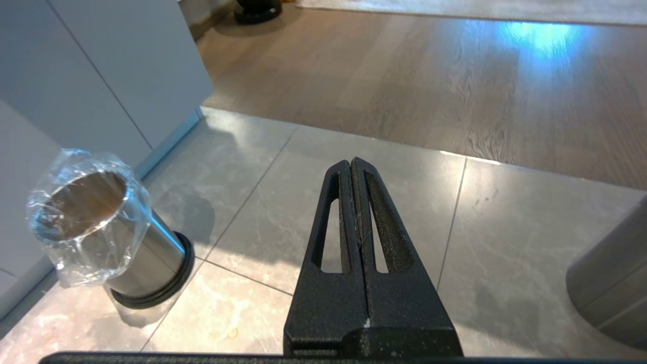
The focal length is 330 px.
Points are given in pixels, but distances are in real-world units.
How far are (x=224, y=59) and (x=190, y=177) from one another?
0.78 meters

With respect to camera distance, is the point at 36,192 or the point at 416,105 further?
the point at 416,105

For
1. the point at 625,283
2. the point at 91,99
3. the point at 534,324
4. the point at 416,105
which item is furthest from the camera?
the point at 416,105

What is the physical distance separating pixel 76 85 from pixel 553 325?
48.27 inches

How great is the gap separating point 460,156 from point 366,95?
450mm

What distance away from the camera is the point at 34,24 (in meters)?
0.69

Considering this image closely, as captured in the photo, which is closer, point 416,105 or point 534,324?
point 534,324

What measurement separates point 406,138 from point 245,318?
73.1cm

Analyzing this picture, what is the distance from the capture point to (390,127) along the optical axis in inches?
44.28

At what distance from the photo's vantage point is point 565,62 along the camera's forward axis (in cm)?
124.7

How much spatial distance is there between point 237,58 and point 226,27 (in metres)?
0.41

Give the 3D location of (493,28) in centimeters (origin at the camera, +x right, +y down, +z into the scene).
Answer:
(77.6, -73.0, 147.1)

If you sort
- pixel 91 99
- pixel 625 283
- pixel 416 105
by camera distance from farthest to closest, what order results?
pixel 416 105
pixel 91 99
pixel 625 283

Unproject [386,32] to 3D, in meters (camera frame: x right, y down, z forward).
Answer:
(0.299, -0.750, 1.561)

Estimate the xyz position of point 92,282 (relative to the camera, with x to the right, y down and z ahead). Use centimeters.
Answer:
(-44.0, 18.1, 60.3)

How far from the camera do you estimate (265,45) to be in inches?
63.50

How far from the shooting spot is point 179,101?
107.6cm

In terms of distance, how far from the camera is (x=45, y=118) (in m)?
0.75

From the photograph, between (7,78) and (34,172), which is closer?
(7,78)

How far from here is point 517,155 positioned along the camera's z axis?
97.7 centimetres

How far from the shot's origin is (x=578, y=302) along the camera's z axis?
0.68 metres

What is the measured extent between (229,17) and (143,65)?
1169mm

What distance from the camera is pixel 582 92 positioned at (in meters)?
1.13
